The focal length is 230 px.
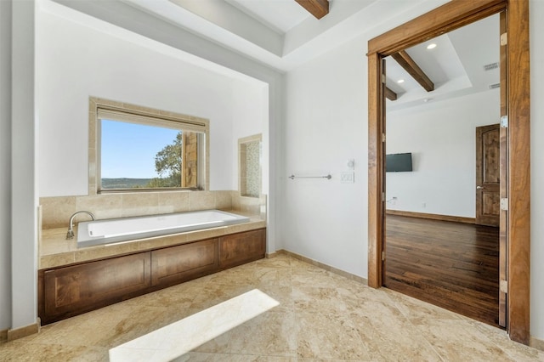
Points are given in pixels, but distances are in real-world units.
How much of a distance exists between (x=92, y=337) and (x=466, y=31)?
4.89 m

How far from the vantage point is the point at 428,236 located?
13.4 ft

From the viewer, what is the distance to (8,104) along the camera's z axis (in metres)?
1.54

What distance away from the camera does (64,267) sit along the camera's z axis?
1.75 m

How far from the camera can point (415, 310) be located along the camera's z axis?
1.89 metres

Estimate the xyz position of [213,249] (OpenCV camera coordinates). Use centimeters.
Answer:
(-67, 78, 261)

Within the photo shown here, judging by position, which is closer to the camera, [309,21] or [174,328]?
[174,328]

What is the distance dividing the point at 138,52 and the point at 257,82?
1595mm

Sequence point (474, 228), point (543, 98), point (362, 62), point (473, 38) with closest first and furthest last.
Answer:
point (543, 98)
point (362, 62)
point (473, 38)
point (474, 228)

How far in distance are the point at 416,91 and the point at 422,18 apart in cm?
382

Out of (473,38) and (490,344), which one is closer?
(490,344)

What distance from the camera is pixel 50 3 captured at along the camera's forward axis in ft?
5.68

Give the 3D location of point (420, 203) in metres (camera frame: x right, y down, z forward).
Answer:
(3.87, 0.59, 5.94)

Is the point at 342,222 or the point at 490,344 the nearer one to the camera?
the point at 490,344

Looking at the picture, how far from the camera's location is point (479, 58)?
348cm

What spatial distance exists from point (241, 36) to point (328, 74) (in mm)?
1068

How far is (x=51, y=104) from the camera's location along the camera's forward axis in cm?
243

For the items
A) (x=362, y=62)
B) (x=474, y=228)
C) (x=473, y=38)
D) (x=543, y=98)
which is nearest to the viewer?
(x=543, y=98)

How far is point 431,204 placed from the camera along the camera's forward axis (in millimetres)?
5723

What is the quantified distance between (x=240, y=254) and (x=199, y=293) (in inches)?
29.4

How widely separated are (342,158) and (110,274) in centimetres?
251

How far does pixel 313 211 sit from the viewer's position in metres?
2.92

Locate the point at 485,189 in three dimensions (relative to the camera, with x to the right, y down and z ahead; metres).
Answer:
(4.54, 0.19, 4.84)
